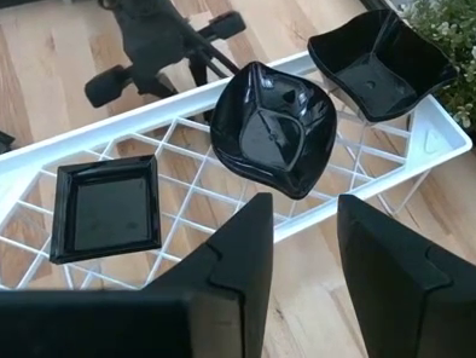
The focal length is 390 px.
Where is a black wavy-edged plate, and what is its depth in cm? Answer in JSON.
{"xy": [274, 117], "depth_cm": 26.4}
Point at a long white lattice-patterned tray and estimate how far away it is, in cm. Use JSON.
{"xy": [0, 206], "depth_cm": 25.8}
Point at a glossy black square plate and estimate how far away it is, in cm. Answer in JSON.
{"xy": [387, 67], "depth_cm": 31.0}
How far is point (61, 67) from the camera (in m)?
0.500
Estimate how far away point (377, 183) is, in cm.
28.3
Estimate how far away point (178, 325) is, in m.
0.035
